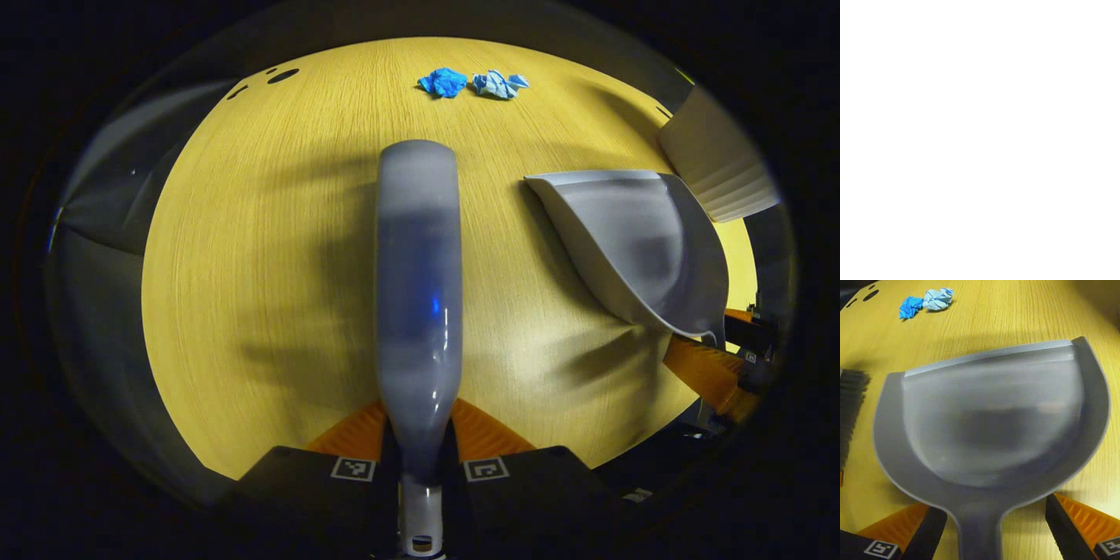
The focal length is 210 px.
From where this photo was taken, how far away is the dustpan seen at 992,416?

That's 17.8 cm.

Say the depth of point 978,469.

16.5 cm, roughly.

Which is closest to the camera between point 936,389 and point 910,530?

Should be point 910,530.

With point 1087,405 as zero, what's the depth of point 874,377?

Estimated 10.3 cm.

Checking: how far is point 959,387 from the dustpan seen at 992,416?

It's about 4.8 cm.

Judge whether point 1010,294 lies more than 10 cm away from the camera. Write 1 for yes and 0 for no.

1

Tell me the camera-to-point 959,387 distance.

I'd say 19.3 cm.

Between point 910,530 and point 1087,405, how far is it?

17.1 cm or so.

